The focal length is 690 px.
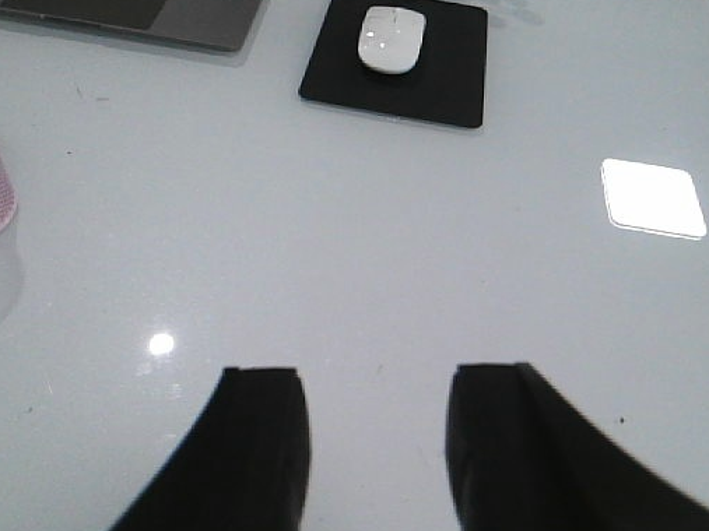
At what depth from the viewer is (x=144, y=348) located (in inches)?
16.74

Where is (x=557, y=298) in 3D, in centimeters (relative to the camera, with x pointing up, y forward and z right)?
(-2.3, 48.2, 14.2)

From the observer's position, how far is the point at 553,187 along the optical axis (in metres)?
0.556

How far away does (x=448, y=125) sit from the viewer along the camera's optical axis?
593mm

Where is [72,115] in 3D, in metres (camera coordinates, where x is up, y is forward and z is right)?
(0.121, 0.553, -0.226)

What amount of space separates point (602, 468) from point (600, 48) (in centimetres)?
70.2

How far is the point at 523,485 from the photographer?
3.48 inches

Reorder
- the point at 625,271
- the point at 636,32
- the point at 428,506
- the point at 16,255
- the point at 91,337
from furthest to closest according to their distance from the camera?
the point at 636,32 > the point at 625,271 > the point at 16,255 > the point at 91,337 > the point at 428,506

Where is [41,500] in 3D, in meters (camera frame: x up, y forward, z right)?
(-0.120, 0.364, -0.160)

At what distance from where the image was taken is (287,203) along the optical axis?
20.28 inches

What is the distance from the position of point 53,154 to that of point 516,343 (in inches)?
14.41

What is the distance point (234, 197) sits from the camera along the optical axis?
51.3 centimetres

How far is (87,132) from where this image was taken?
54.2cm

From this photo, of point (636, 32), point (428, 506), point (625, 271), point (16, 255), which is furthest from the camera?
point (636, 32)

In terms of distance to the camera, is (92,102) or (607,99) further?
(607,99)

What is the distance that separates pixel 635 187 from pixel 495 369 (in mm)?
504

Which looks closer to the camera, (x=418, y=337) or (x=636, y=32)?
(x=418, y=337)

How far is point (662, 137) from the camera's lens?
61.4 cm

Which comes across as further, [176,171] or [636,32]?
[636,32]

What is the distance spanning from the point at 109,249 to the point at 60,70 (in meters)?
0.211

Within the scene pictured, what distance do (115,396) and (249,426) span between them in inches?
13.52

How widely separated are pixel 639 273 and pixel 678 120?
0.209 meters

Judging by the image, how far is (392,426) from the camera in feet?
1.341
